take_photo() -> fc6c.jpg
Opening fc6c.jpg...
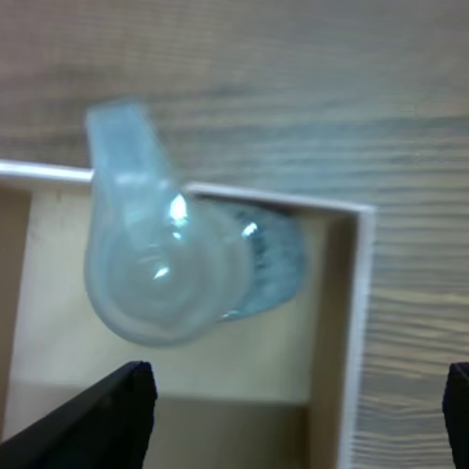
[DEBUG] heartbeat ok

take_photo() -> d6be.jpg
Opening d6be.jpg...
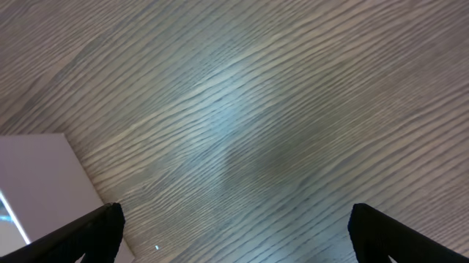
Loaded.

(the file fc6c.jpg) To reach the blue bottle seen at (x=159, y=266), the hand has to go left.
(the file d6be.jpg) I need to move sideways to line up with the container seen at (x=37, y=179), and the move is 19.6cm left.
